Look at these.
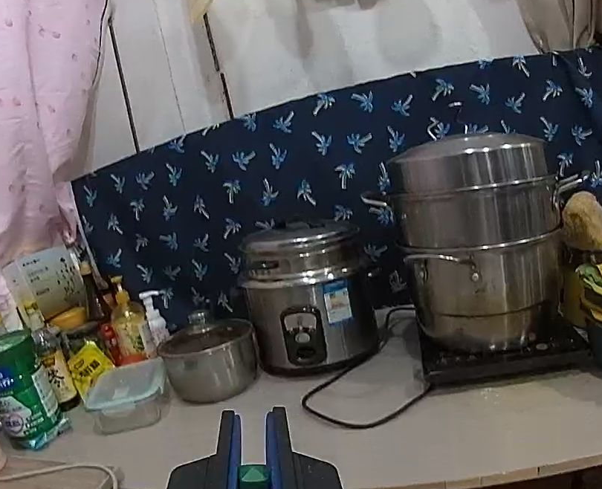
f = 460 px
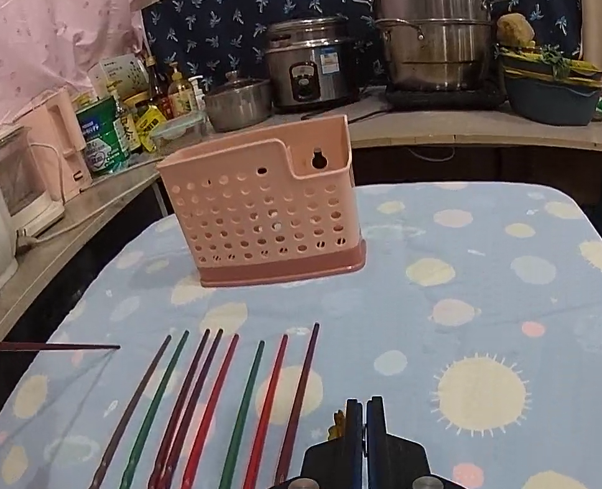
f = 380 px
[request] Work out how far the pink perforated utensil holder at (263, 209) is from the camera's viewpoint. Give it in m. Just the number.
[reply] 0.364
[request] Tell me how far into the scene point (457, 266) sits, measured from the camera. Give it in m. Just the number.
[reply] 0.352
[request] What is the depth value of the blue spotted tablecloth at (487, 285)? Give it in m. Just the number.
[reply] 0.317
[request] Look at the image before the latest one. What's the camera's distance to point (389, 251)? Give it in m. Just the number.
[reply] 1.044
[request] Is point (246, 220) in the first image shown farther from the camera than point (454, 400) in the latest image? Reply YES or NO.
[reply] YES
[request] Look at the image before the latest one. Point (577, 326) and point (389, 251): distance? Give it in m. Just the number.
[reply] 0.461
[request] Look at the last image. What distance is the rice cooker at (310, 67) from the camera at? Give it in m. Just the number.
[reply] 0.922
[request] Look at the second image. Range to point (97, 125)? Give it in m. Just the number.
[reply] 0.862
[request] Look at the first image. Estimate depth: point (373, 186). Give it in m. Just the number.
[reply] 1.013
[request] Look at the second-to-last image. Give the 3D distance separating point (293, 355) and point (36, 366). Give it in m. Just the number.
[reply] 0.477
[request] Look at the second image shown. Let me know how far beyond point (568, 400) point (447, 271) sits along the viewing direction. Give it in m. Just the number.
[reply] 0.150
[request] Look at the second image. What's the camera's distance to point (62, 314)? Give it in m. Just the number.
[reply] 0.650
